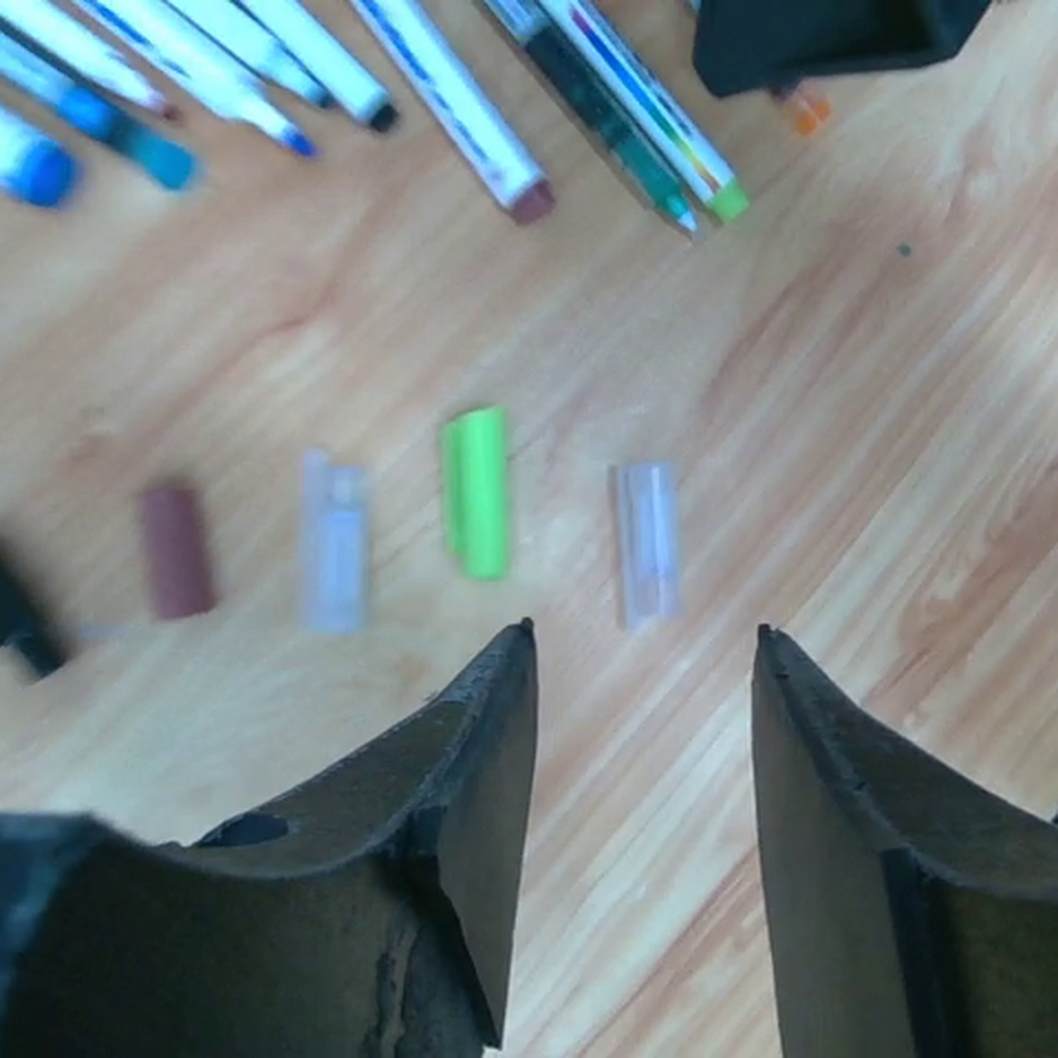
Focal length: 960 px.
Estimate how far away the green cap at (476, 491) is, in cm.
23.3
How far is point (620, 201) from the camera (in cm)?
24.7
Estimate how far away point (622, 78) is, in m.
0.236
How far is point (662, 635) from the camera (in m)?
0.253
